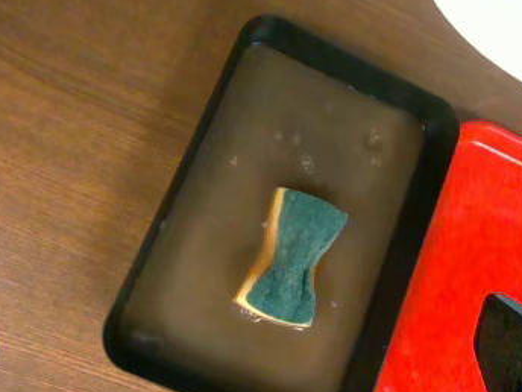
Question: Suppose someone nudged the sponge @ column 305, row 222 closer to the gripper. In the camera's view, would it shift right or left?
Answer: left

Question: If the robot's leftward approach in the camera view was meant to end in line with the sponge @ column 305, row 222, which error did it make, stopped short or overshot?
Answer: overshot

